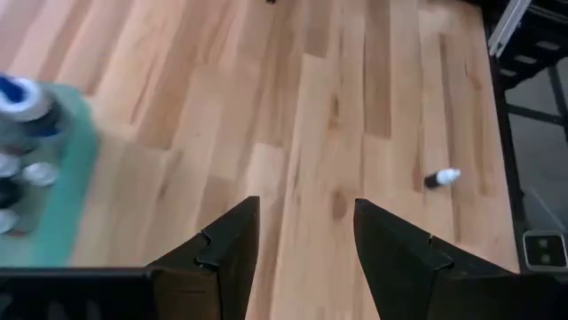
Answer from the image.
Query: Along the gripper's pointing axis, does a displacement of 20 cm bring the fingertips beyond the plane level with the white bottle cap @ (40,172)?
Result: yes
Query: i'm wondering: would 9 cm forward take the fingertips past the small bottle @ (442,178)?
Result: no
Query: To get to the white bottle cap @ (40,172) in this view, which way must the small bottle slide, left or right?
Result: left
